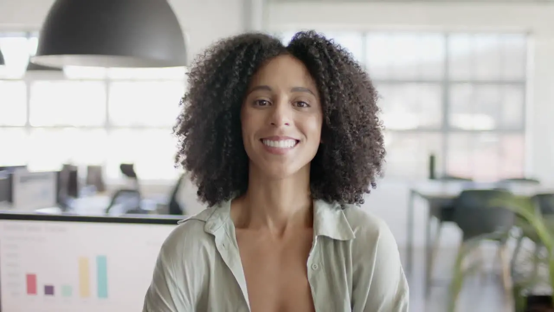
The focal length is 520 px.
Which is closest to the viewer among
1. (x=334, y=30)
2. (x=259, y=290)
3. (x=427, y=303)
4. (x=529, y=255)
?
(x=259, y=290)

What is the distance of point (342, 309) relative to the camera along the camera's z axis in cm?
102

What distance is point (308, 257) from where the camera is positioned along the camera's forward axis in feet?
3.50

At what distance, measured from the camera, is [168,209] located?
5.04m

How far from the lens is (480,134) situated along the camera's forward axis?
6.42 m

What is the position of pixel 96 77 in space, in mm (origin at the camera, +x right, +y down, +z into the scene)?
(-2360, -1020, 6797)

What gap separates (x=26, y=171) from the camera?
328 cm

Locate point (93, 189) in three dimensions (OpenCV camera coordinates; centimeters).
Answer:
(-209, 38, 593)

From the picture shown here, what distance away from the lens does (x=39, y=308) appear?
135cm

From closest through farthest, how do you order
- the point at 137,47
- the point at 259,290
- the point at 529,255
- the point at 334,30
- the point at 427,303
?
the point at 259,290 < the point at 137,47 < the point at 529,255 < the point at 427,303 < the point at 334,30

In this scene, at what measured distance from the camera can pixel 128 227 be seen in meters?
1.33

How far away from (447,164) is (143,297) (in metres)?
5.65

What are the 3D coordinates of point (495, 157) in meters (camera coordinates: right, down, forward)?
(2.70, 0.02, 6.42)

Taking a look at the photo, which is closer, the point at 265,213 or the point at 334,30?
the point at 265,213

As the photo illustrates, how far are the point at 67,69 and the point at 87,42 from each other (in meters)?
5.23

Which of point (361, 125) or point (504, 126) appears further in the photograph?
point (504, 126)

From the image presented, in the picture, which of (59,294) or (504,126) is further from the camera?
(504,126)

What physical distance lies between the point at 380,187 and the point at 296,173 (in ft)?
17.6

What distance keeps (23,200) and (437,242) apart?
3522 millimetres

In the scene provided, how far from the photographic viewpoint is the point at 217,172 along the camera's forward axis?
1185 millimetres

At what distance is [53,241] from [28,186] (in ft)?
6.64

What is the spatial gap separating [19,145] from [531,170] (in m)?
6.52

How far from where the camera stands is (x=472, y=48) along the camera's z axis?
639 centimetres
